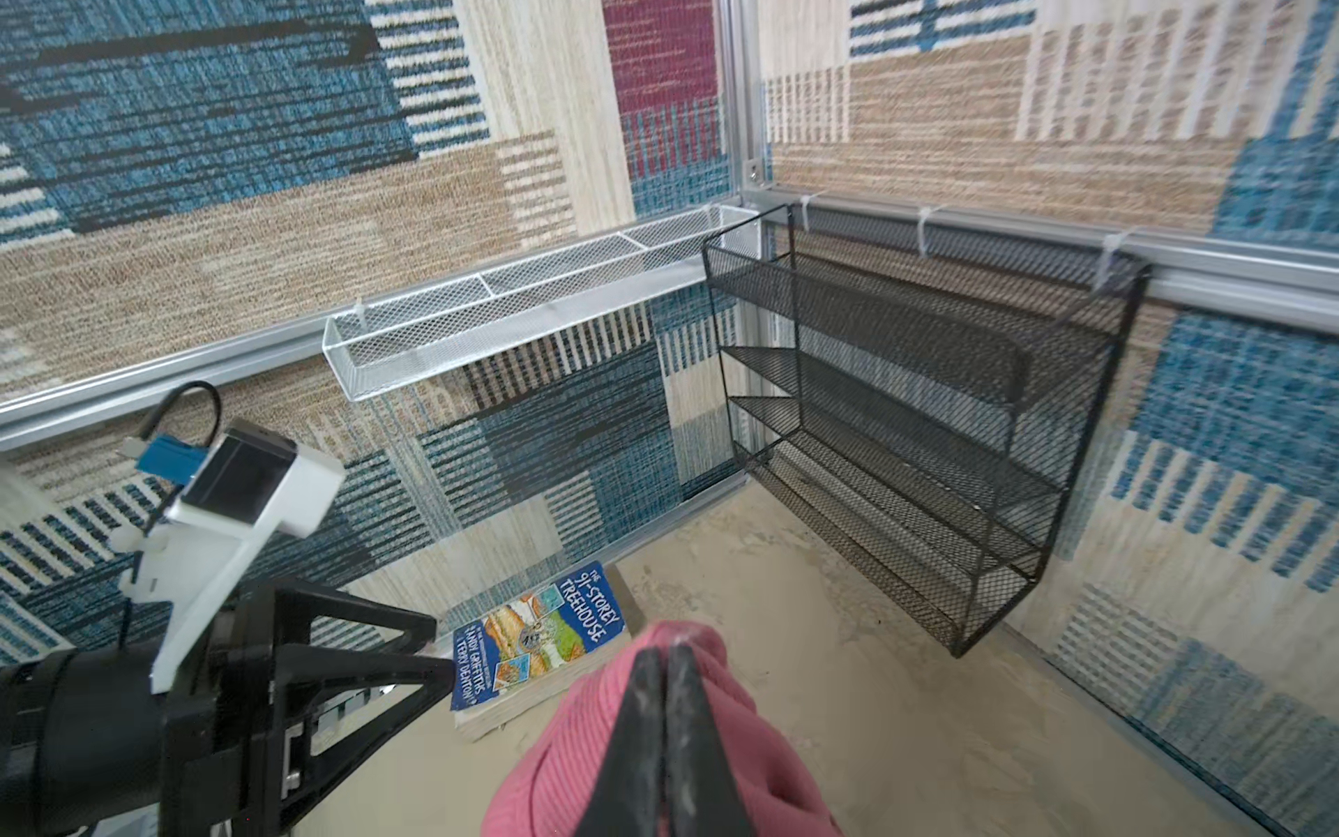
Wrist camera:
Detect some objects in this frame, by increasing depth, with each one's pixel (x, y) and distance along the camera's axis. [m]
- white wire basket: [381, 347], 0.440 m
- blue paperback book: [522, 640], 0.556 m

